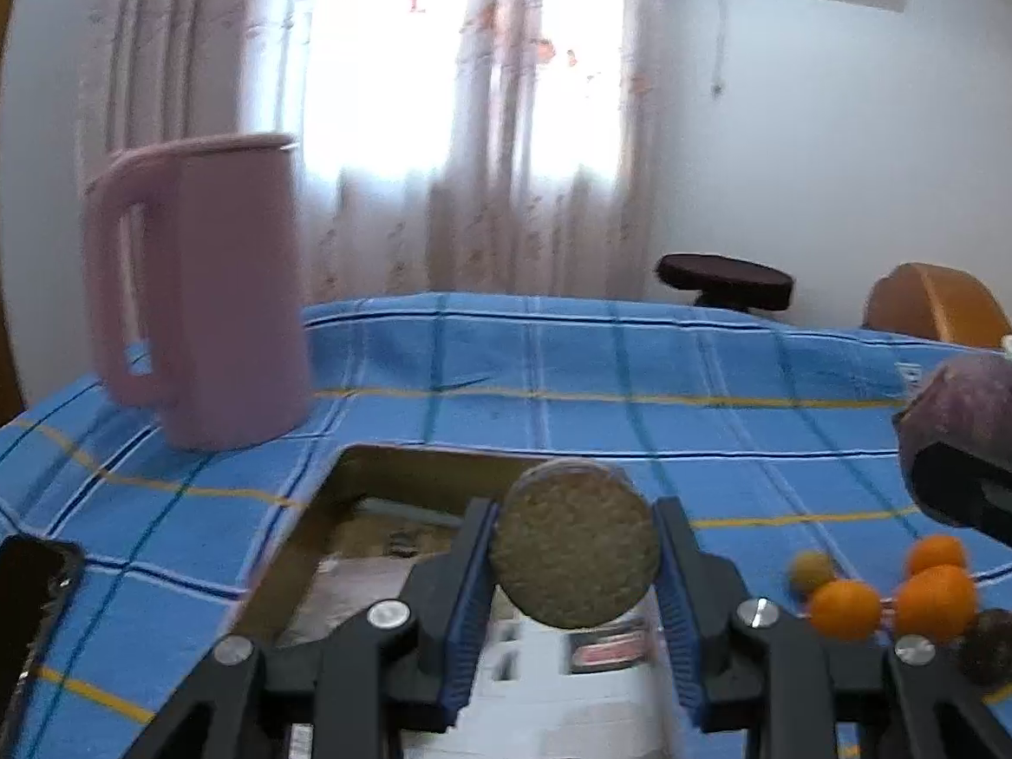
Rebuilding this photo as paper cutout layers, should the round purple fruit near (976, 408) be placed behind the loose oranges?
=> no
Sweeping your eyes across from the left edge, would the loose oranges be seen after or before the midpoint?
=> after
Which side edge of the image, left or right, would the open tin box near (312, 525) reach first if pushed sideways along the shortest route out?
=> left
